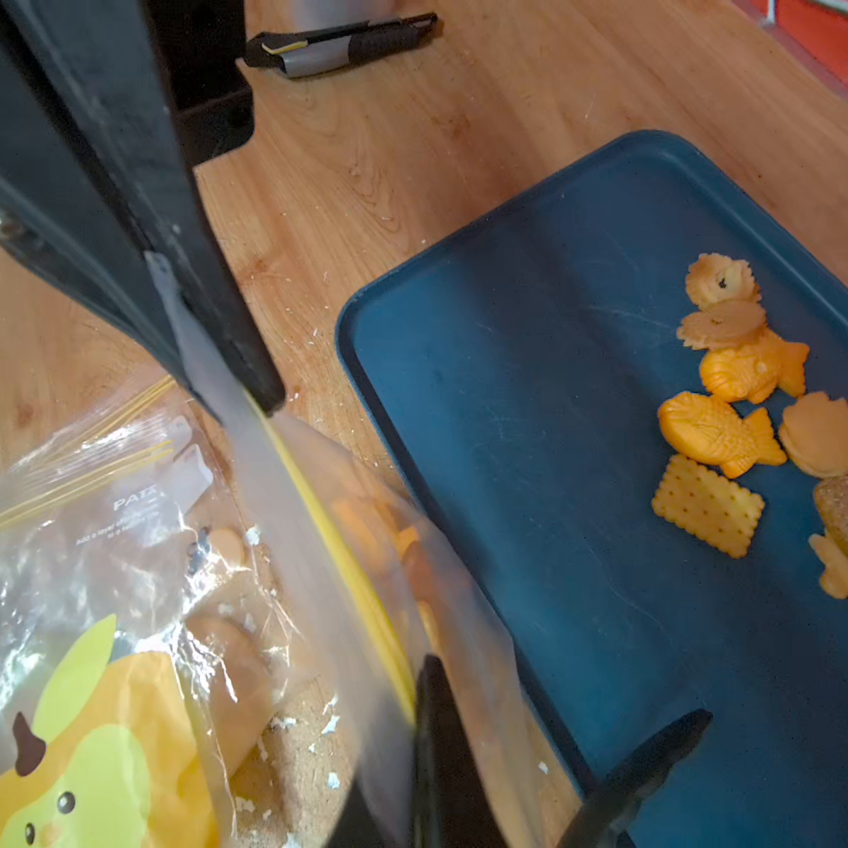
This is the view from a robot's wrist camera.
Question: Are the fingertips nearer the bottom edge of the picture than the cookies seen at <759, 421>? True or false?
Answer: True

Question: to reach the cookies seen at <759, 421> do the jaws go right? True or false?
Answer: True

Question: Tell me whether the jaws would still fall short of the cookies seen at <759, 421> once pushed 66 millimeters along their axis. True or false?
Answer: True

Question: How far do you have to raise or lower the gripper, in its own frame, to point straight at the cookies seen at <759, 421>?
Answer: Down 28 millimeters

